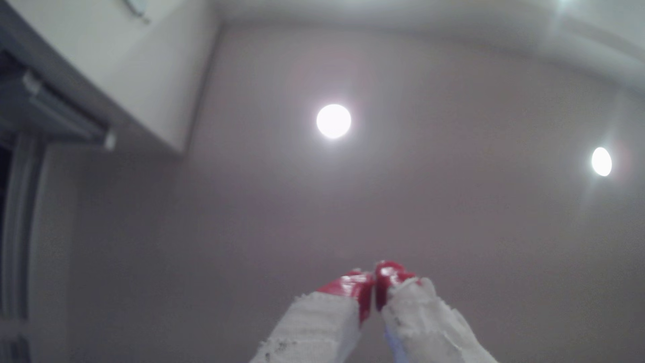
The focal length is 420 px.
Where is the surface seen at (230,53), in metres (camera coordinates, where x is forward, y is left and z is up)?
(0.763, 0.216, 0.272)

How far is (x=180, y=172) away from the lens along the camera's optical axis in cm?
72.6

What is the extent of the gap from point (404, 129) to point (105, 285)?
66.0 centimetres

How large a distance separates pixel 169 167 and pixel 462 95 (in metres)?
0.567

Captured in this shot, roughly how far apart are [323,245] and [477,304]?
11.28 inches

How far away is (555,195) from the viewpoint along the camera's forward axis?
0.688 m

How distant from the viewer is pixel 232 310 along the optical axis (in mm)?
678

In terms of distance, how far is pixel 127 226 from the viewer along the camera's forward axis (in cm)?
71.3

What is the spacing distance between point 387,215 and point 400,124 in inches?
6.42

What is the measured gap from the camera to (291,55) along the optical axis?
75.4 centimetres

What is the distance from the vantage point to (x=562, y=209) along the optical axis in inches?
26.86

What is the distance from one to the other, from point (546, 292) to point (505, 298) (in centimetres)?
8.9

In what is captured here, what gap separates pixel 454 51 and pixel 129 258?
0.750 meters

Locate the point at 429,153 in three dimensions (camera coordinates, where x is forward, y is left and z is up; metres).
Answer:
(0.710, -0.157, 0.064)

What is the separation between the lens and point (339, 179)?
708mm

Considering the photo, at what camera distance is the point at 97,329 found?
0.679m

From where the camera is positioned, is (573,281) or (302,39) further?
(302,39)

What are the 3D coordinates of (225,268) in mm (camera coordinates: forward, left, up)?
(691, 197, -137)

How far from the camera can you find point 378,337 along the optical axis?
2.106 ft

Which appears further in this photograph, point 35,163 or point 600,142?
point 600,142
